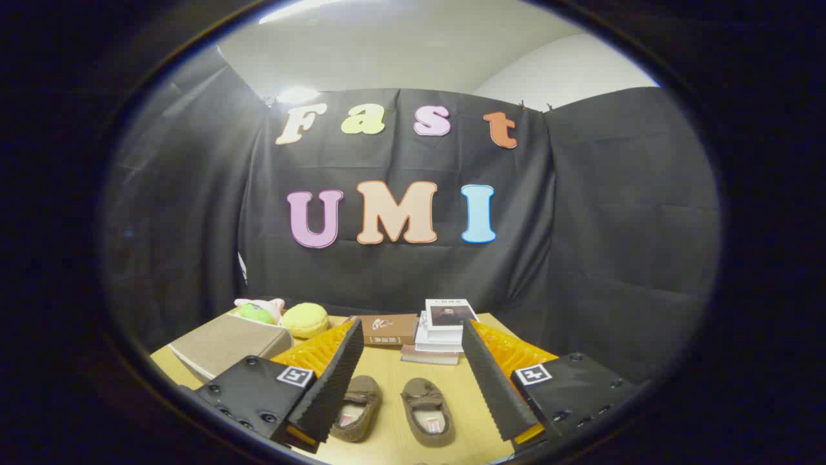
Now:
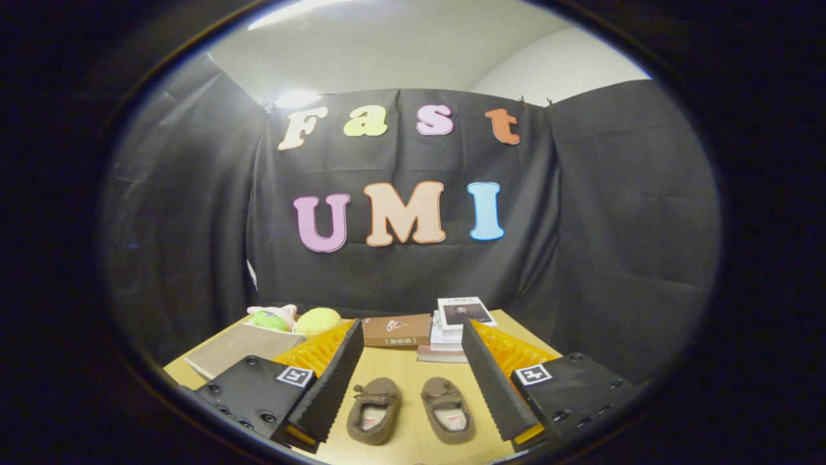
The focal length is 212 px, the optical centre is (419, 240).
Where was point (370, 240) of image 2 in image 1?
[361, 238]
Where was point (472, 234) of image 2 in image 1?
[464, 236]
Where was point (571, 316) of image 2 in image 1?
[560, 322]
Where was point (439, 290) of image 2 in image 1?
[428, 291]
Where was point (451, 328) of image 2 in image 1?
[437, 329]
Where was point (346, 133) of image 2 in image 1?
[344, 130]
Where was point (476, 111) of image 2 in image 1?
[474, 113]
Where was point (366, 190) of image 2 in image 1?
[360, 187]
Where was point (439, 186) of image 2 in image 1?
[432, 186]
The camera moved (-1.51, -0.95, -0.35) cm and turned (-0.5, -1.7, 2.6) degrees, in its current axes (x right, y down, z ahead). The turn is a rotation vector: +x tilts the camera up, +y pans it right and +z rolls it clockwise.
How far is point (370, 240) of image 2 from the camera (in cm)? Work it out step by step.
Same point in image 1: (361, 238)
Lens distortion: small
Corrected for the turn = (361, 238) rotated by (0.5, 1.7, -2.6) degrees = (368, 239)
Parallax in x = 368 - 370 = -2 px, too small to triangulate
Depth ≈ 99.9 cm
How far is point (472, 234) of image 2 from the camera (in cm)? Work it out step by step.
Same point in image 1: (464, 236)
Lens distortion: small
Corrected for the turn = (464, 236) rotated by (0.5, 1.7, -2.6) degrees = (470, 232)
Parallax in x = 470 - 472 = -2 px, too small to triangulate
Depth ≈ 99.8 cm
